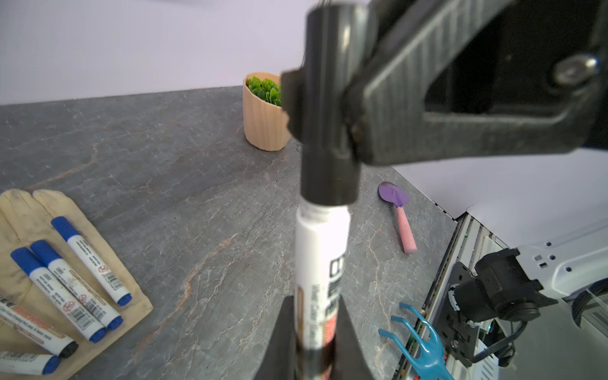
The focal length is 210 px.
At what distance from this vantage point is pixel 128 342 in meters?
0.236

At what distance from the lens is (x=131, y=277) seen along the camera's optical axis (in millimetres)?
269

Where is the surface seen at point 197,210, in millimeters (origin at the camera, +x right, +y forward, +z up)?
(-186, 358, -37)

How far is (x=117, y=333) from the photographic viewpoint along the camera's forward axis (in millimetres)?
234

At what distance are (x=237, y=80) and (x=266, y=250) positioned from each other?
1.696ft

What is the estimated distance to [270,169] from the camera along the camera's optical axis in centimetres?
47.7

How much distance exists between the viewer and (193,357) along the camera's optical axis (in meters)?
0.246

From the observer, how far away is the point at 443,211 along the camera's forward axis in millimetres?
602

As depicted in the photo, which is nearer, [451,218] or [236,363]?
[236,363]

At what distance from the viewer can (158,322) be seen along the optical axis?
0.836 ft

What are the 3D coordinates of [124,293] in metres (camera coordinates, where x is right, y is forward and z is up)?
(-0.213, 0.247, -0.116)

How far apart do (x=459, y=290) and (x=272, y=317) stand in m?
0.346

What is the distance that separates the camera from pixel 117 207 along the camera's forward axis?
319 mm

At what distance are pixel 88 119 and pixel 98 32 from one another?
152mm

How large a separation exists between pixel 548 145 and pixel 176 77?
2.155 feet

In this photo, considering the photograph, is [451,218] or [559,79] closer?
[559,79]

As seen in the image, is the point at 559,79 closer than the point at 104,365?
Yes

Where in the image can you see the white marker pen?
(320, 256)
